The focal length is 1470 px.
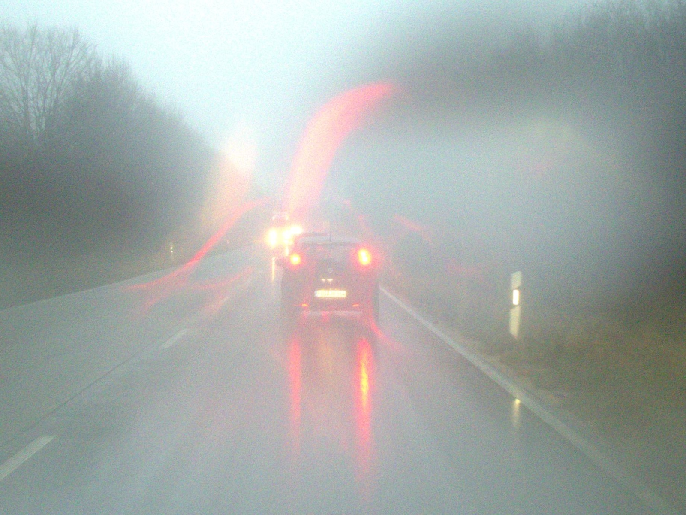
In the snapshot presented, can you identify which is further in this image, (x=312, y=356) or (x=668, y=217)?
(x=668, y=217)

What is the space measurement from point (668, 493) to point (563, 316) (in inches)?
395

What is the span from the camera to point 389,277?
23.9m

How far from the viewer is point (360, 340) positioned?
23798 millimetres

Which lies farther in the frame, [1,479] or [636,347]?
[636,347]

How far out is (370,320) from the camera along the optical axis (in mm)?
23810

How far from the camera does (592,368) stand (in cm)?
1572

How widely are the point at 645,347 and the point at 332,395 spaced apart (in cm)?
644

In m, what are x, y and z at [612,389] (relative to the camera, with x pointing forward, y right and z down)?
(14.40, 2.63, 1.28)

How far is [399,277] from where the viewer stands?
23887 millimetres

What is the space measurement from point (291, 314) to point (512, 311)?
559 cm

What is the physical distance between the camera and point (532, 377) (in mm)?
15520

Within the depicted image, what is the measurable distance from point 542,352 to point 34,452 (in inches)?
389

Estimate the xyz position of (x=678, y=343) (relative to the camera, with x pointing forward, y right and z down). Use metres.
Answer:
(22.57, 5.14, 1.30)

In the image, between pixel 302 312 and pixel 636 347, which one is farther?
pixel 302 312

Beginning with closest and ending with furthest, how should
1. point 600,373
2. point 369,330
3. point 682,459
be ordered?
1. point 682,459
2. point 600,373
3. point 369,330

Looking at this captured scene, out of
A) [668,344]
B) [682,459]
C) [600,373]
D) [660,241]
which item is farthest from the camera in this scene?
[660,241]

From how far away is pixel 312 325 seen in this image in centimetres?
2381

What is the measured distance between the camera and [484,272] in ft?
62.6

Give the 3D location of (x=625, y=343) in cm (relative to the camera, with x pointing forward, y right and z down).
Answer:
(1874, 359, 109)

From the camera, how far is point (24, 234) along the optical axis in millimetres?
49202

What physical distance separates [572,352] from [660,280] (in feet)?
35.2

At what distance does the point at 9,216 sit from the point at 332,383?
27589 millimetres
